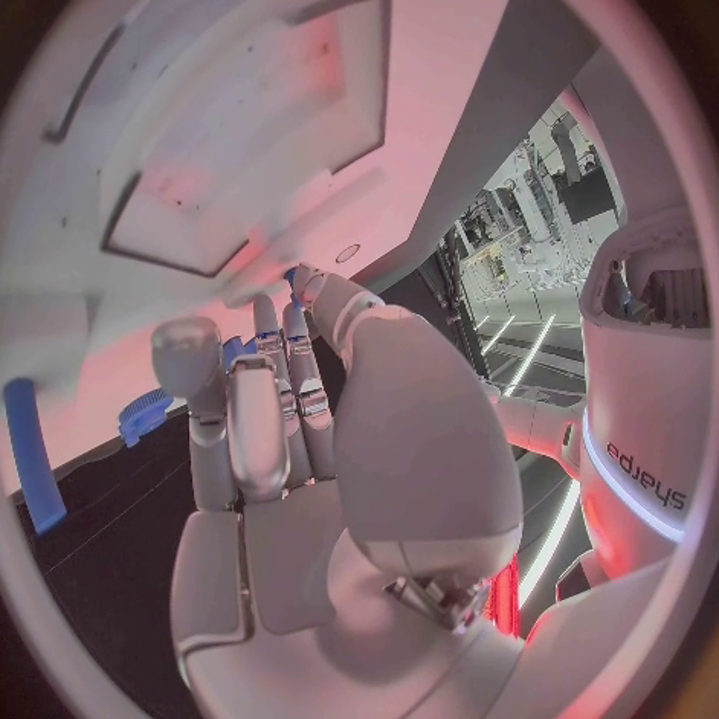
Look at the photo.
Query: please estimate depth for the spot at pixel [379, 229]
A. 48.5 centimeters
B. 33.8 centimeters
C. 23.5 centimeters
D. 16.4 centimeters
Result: D
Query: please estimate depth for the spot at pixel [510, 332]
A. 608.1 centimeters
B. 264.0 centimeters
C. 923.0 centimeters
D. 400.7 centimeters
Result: D
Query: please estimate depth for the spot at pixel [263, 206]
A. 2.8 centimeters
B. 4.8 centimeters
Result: B
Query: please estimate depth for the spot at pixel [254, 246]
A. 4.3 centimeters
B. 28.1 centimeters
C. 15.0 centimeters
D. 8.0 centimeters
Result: D
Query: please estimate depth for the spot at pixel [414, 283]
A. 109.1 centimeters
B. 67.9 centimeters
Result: B
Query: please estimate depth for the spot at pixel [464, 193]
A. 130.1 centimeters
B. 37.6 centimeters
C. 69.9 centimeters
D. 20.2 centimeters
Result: D
